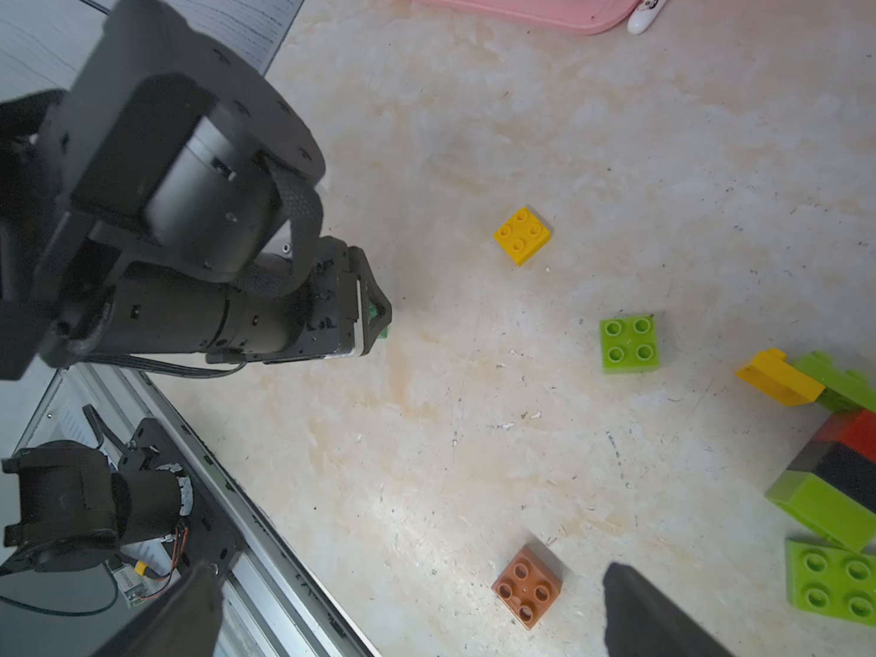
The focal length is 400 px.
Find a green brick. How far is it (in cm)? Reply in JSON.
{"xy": [631, 354], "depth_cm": 25.3}
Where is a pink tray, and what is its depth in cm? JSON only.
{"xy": [572, 9], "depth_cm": 32.8}
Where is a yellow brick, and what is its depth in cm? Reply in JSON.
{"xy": [524, 233], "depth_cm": 30.6}
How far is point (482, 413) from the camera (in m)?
0.305
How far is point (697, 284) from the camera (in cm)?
26.1
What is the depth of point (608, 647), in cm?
9.0
